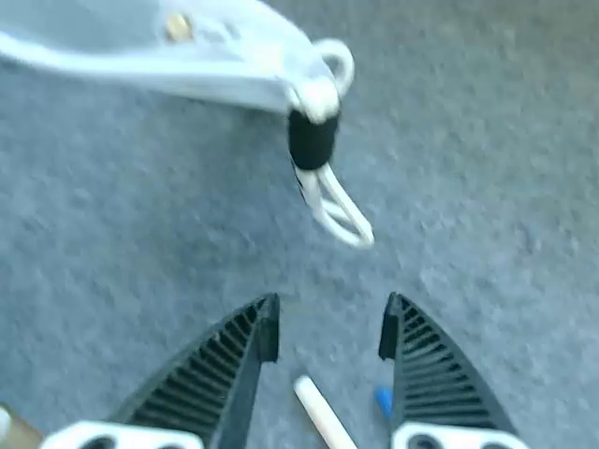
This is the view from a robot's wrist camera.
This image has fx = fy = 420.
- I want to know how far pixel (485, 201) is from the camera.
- Estimated at 280 millimetres.
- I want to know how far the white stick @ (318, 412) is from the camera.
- Estimated at 233 millimetres.
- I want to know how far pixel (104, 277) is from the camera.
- Estimated at 271 millimetres.
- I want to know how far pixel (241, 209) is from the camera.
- Estimated at 285 millimetres.
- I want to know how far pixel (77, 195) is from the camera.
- Estimated at 295 millimetres.
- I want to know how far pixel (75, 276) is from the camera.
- Estimated at 272 millimetres.
